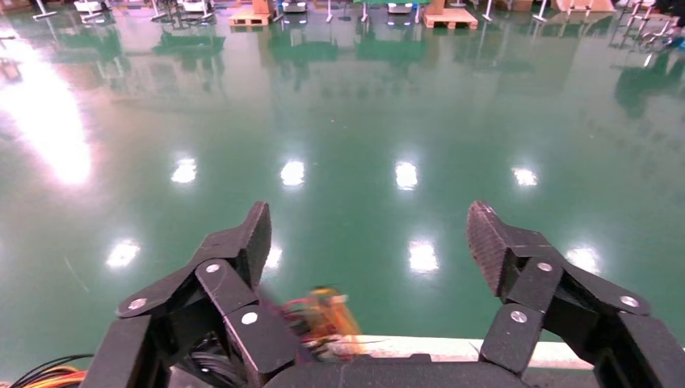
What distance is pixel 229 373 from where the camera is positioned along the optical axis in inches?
11.46

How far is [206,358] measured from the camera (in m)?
0.300
